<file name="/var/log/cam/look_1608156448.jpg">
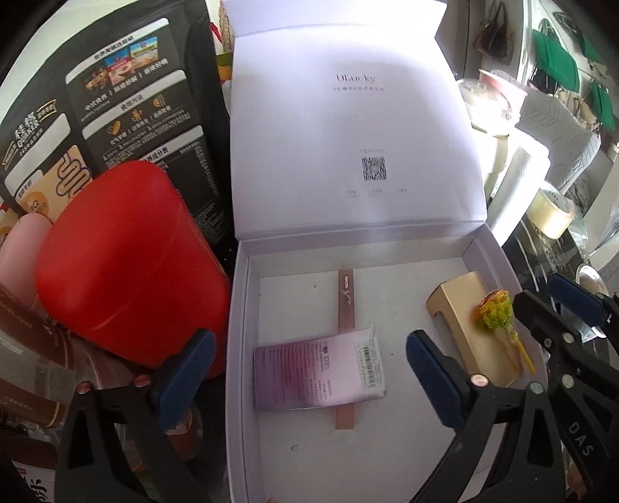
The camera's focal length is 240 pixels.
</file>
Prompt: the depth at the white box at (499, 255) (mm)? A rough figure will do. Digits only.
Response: 156

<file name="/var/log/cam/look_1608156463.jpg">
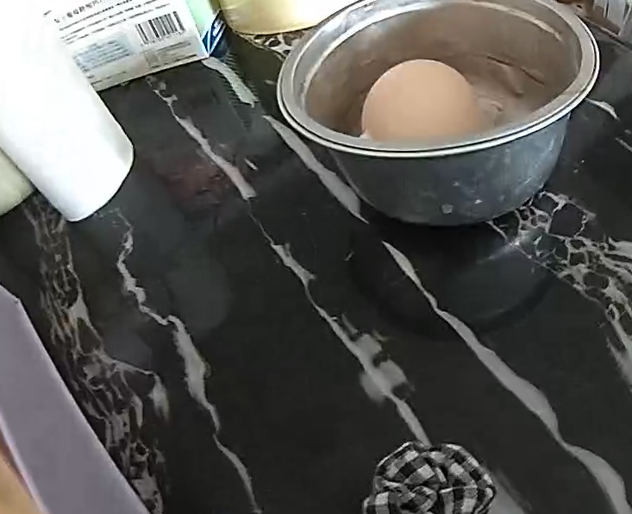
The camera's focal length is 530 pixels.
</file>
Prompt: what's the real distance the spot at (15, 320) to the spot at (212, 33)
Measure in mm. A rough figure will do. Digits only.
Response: 196

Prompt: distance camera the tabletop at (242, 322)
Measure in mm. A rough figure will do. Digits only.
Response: 180

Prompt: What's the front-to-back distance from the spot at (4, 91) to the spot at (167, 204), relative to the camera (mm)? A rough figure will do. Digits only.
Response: 44

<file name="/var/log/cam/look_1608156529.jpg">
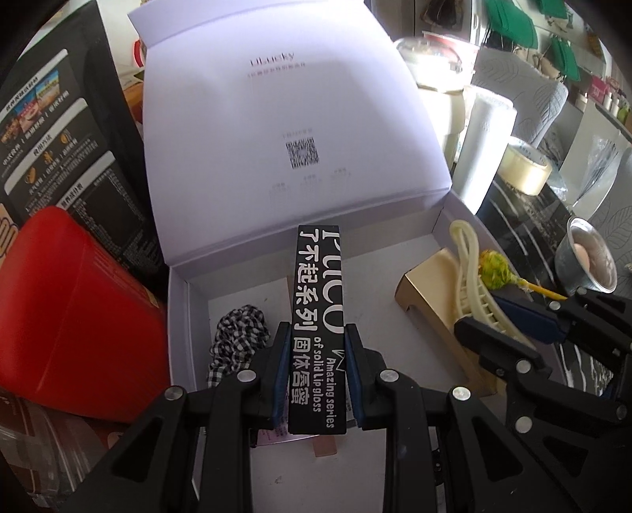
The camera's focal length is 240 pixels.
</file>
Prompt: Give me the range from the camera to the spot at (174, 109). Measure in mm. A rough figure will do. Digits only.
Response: 129

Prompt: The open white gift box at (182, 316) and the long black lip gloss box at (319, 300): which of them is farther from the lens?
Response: open white gift box

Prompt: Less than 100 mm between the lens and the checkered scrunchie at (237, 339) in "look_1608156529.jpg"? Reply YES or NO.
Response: NO.

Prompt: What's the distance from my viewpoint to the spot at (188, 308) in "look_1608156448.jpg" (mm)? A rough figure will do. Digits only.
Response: 111

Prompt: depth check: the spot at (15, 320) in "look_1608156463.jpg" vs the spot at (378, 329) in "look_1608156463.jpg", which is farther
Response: spot at (15, 320) in "look_1608156463.jpg"

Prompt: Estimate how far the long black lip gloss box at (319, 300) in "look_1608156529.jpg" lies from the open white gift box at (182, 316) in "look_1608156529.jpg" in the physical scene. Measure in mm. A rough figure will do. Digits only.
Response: 93

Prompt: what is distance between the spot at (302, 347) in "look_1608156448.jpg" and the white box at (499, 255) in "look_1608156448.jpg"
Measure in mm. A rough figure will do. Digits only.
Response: 181

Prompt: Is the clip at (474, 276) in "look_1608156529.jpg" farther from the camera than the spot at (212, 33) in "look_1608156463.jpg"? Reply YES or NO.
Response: NO.

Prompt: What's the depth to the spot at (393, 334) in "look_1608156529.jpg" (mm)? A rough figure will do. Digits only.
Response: 163

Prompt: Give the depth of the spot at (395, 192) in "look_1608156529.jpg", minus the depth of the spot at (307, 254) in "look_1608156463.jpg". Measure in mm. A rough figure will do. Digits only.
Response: -31

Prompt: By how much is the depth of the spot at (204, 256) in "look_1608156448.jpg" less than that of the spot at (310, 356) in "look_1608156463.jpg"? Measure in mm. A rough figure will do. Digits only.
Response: 39

